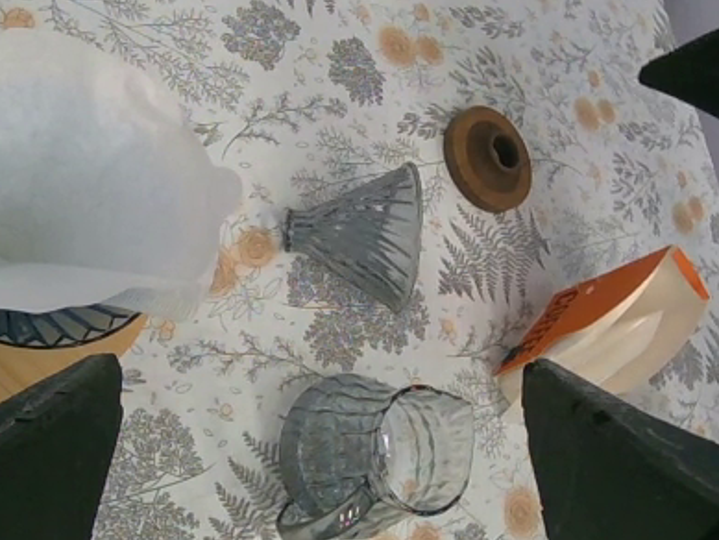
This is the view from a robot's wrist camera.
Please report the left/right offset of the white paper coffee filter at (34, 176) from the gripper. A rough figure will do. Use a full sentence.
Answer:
The TCP must translate sideways to align with the white paper coffee filter at (34, 176), by 10 centimeters to the left.
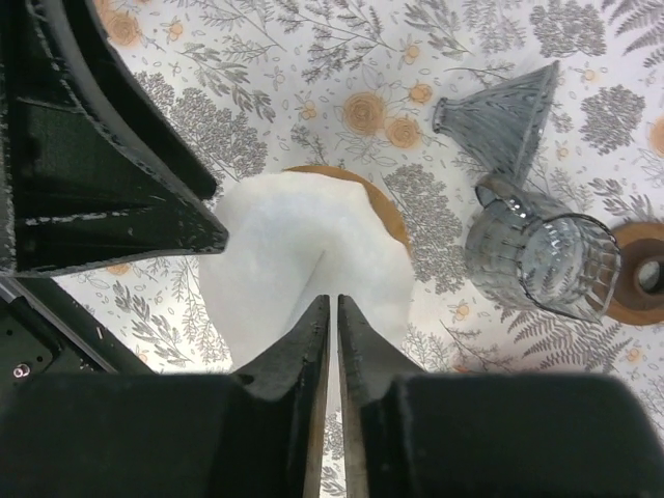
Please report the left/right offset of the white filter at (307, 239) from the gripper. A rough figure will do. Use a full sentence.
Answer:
The TCP must translate sideways to align with the white filter at (307, 239), by 1 centimeter to the left.
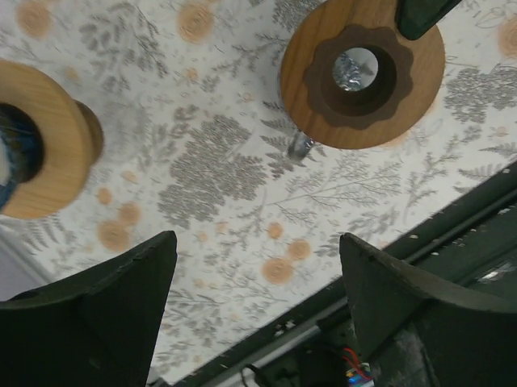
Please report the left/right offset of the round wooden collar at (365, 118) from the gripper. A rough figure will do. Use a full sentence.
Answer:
The TCP must translate sideways to align with the round wooden collar at (365, 118), by 7 centimeters to the right.
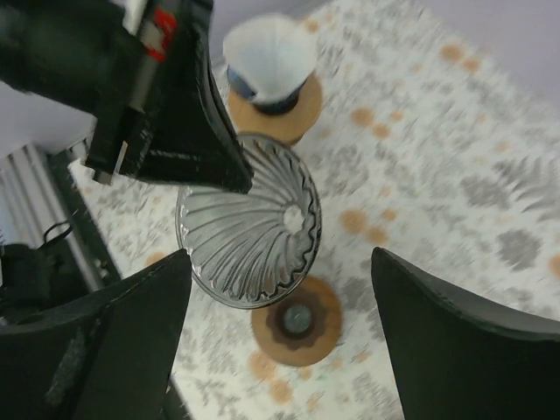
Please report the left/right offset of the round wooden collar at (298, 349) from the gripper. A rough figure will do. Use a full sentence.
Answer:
The TCP must translate sideways to align with the round wooden collar at (298, 349), by 2 centimeters to the right.
